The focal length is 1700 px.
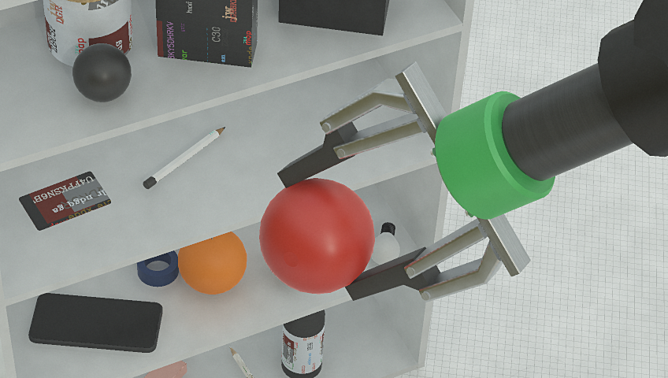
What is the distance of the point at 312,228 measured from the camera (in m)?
0.861

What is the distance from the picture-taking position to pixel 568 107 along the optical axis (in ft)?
2.540

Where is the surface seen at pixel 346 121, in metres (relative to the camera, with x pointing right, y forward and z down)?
(0.006, 0.846, -0.034)

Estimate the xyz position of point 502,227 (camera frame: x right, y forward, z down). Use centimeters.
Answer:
(8.3, 83.9, 1.9)

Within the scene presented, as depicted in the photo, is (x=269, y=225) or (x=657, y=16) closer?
(x=657, y=16)

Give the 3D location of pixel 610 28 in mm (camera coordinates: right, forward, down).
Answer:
(433, 2664, -251)

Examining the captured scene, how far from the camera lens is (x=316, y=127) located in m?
1.921

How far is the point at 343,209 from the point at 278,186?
991 mm

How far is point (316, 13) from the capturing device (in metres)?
1.732

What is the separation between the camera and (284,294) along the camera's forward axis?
2.002 metres

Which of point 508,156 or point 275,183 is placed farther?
point 275,183

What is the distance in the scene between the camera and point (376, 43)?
1733 millimetres

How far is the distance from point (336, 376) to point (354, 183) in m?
0.388

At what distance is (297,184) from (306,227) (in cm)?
3.0

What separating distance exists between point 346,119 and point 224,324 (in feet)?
3.763

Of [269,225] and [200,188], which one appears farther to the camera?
[200,188]

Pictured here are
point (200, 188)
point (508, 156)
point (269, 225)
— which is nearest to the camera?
point (508, 156)

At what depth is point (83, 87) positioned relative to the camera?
1627 millimetres

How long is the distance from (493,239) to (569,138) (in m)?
0.081

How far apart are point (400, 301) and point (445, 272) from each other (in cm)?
130.4

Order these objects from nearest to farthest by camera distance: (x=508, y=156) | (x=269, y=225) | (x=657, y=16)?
1. (x=657, y=16)
2. (x=508, y=156)
3. (x=269, y=225)

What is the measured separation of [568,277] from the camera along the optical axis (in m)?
2.309

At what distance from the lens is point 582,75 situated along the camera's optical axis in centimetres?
77.7
